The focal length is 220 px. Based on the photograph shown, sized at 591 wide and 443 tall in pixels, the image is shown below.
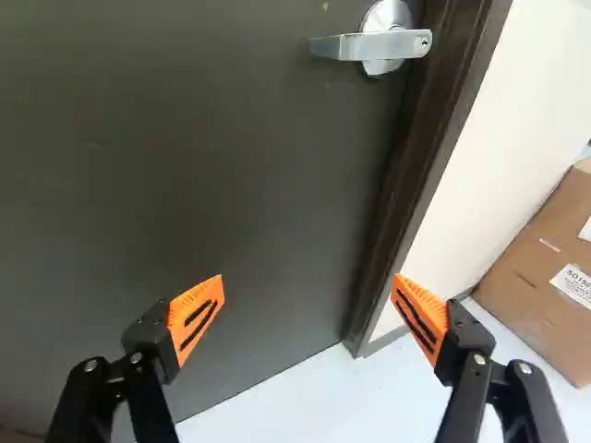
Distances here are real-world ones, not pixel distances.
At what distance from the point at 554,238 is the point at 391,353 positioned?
732 mm

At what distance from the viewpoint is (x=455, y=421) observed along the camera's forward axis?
8.0 centimetres

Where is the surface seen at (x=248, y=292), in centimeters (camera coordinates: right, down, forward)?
(-12.1, 13.6, 48.5)

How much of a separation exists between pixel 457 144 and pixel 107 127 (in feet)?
1.60

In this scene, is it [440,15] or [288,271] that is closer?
[440,15]

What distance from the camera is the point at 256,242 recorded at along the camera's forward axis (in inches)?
16.09

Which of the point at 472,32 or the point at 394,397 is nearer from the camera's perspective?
the point at 472,32

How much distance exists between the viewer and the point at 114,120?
0.743ft

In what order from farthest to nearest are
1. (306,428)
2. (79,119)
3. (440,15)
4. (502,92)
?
(306,428) → (502,92) → (440,15) → (79,119)

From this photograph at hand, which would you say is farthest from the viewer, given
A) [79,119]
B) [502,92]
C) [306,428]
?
[306,428]

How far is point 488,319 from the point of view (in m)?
1.03

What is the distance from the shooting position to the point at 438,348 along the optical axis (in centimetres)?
12.0

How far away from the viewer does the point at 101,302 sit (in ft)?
1.13

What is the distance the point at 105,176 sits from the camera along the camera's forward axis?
251 millimetres

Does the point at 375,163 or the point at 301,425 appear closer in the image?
the point at 375,163

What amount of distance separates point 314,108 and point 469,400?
330 millimetres

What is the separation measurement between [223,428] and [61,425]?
2.925 feet

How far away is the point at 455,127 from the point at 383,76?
13.2 cm

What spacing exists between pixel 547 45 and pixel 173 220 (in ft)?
2.06

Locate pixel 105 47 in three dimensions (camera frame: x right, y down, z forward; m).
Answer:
(-0.181, -0.167, 0.193)

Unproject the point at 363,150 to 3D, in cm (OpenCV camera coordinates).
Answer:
(10.4, -14.0, 38.9)

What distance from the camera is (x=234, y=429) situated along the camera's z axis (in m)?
0.72

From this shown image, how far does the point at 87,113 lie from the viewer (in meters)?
0.21
